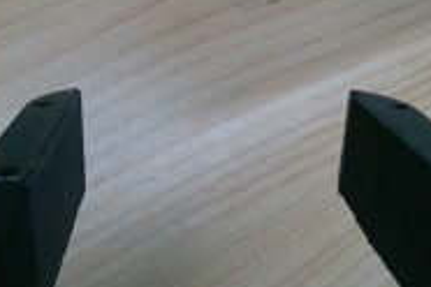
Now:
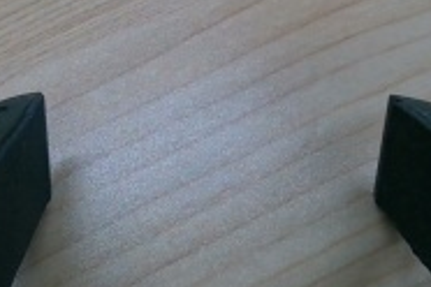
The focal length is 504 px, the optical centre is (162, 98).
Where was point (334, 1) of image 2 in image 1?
[196, 13]
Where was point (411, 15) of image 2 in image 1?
[249, 24]
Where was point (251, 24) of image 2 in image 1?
[135, 29]
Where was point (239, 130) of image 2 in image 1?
[125, 106]
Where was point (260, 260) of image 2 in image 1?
[137, 193]
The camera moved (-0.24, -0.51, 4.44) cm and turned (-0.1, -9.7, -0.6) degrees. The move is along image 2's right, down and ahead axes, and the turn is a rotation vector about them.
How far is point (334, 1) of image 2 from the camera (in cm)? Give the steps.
Same point in image 1: (196, 13)
Lens distortion: small
With the camera's turn undone = (196, 13) rotated by (0.1, 9.7, 0.6) degrees = (285, 11)
Shift in x = 285 − 334 = -49 px
Pixels from centre = 285 − 162 = 123 px
Depth = (focal length × move right − pixels from centre × move ahead) / shift = (504 × (-0.24) − 123 × 4.44) / (-49) = (-120.96 − 546.12) / (-49) = -667.08 / (-49) = 13.6 cm
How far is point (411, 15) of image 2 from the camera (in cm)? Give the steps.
Same point in image 1: (249, 24)
Lens distortion: small
With the camera's turn undone = (249, 24) rotated by (0.1, 9.7, 0.6) degrees = (341, 21)
Shift in x = 341 − 411 = -70 px
Pixels from centre = 341 − 162 = 179 px
Depth = (focal length × move right − pixels from centre × move ahead) / shift = (504 × (-0.24) − 179 × 4.44) / (-70) = (-120.96 − 794.76) / (-70) = -915.72 / (-70) = 13.1 cm
